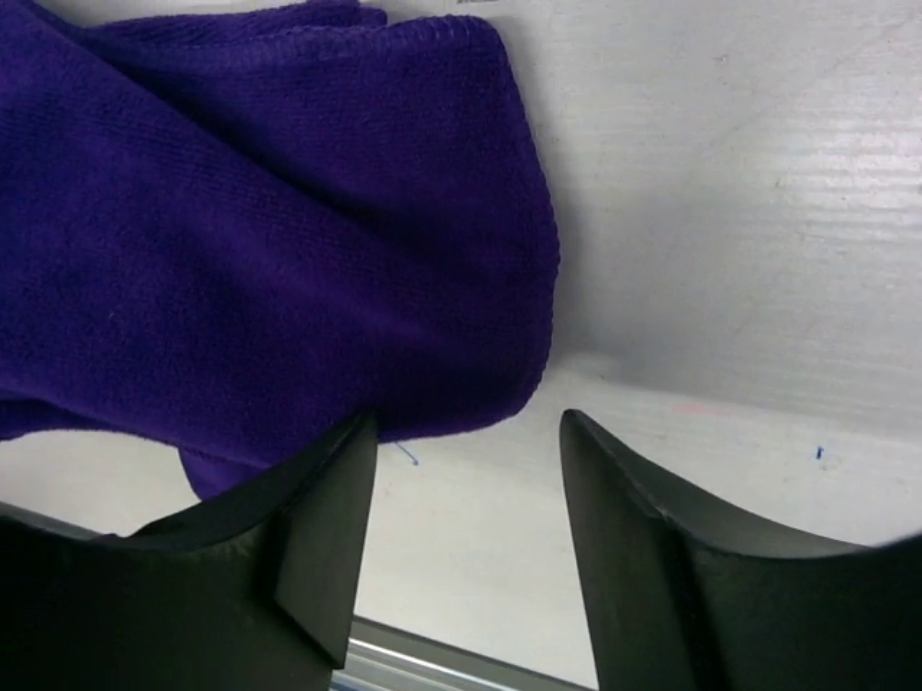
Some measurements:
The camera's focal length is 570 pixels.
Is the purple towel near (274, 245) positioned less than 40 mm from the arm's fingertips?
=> Nope
